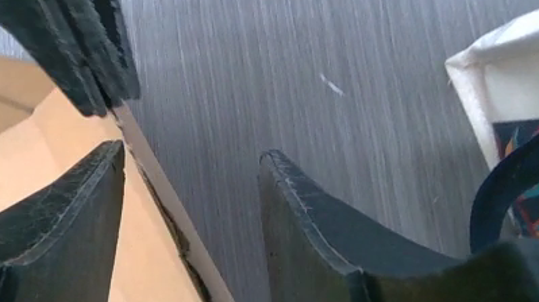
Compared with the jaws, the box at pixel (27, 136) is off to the left.
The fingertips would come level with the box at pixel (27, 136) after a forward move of 5.7 inches.
